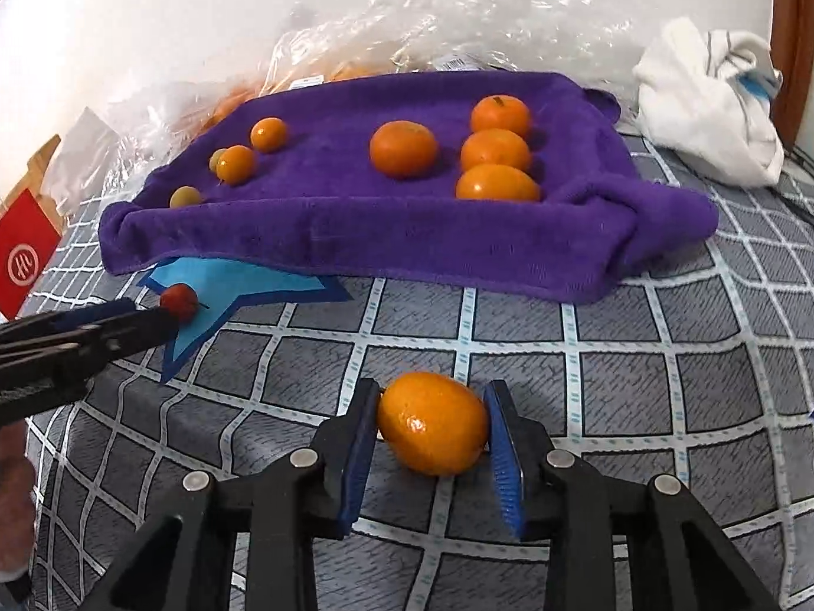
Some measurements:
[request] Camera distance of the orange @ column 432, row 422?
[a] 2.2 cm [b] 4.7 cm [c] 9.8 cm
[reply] [c] 9.8 cm
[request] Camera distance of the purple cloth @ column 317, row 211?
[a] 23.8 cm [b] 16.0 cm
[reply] [b] 16.0 cm
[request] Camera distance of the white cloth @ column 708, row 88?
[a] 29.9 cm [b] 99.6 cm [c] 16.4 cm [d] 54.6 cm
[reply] [c] 16.4 cm
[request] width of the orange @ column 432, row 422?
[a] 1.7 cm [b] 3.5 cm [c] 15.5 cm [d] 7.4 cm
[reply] [b] 3.5 cm
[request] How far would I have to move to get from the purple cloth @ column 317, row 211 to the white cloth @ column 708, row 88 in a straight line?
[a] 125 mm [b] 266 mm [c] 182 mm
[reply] [b] 266 mm
